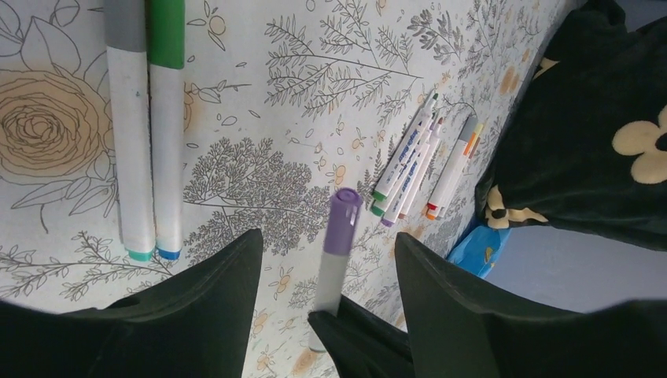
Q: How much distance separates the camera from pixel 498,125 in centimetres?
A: 51.8 cm
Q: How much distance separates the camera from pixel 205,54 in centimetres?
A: 14.7 cm
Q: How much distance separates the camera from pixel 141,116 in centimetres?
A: 12.9 cm
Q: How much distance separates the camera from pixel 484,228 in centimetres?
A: 63.5 cm
